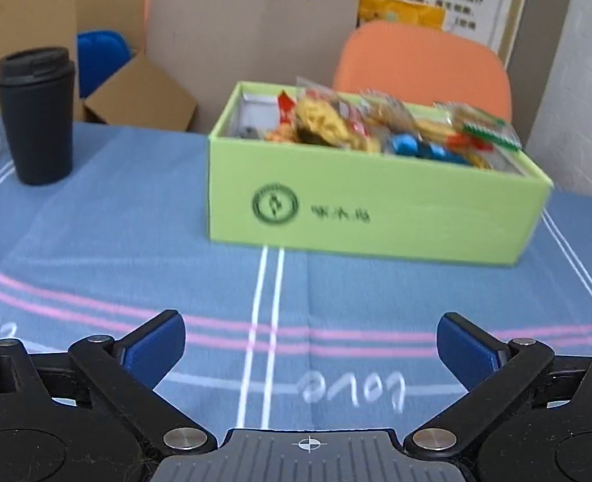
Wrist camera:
- How far does the orange chair near 423,67 lie from the point of view of this shot? Measure in mm.
- 701mm.
- Is the spot at 15,48 less than 200mm out from the lens? Write 1 for yes and 0 for no.
- 0
- From where this photo was taken, how far away is the light green cardboard box near 374,207? Measure in mm.
- 322mm.
- how far away is the paper bag near 250,25 from the camera in this shot
Measure in mm.
- 748mm.
- Of the spot at 63,148 and the blue striped tablecloth near 79,269, which has the smaller depth?
- The blue striped tablecloth near 79,269.
